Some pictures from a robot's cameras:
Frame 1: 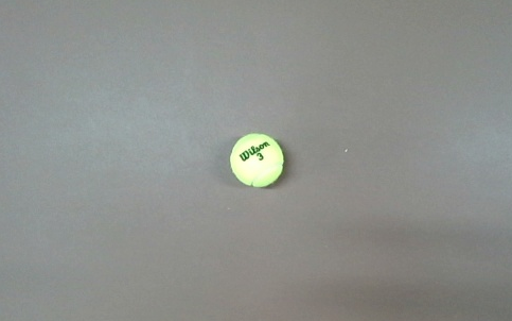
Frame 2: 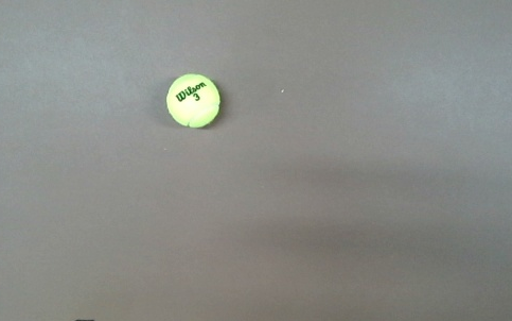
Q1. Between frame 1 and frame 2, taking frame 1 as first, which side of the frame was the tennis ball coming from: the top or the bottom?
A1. the bottom

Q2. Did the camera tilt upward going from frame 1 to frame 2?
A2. no

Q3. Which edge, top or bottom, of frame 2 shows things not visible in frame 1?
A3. bottom

